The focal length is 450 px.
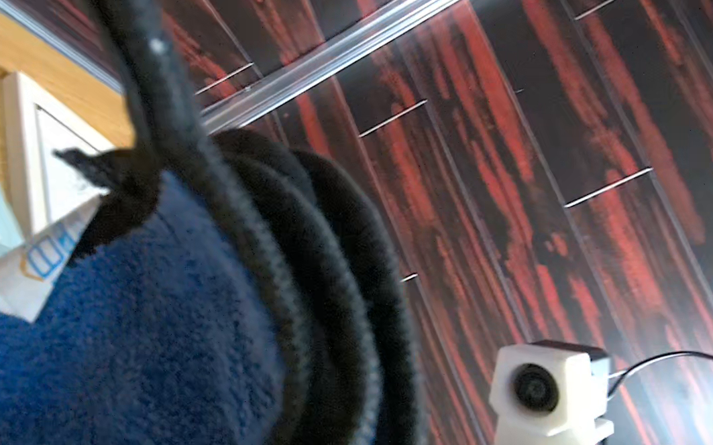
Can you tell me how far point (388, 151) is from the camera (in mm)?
753

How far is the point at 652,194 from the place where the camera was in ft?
2.275

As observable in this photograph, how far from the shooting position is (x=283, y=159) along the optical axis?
79mm

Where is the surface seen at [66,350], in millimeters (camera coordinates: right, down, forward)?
(-66, 27, 91)

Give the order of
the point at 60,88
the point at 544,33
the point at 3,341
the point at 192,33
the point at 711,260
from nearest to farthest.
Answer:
the point at 3,341 → the point at 60,88 → the point at 192,33 → the point at 711,260 → the point at 544,33

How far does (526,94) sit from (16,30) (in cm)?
65.8

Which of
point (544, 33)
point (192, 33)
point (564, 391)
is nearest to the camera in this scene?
point (564, 391)

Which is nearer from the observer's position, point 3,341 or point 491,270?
point 3,341

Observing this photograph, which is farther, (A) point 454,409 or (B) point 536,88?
(B) point 536,88

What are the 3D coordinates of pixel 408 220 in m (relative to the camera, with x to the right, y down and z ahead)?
(0.076, 0.002, 0.731)

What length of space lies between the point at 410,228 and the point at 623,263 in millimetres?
289

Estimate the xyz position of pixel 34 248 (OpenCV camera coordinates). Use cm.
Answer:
(-7.3, 0.5, 9.3)

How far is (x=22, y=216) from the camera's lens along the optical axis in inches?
12.49

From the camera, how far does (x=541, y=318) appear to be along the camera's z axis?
68.4 centimetres

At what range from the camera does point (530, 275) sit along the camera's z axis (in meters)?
0.695

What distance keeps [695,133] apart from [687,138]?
1.0 centimetres

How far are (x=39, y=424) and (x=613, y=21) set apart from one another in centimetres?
83.4

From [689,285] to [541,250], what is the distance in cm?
18.1

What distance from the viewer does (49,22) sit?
1.528 ft

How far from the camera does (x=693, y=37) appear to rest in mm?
723

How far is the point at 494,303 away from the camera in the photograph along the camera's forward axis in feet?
2.282

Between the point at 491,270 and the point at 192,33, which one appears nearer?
the point at 192,33

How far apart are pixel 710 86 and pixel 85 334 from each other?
2.719 ft
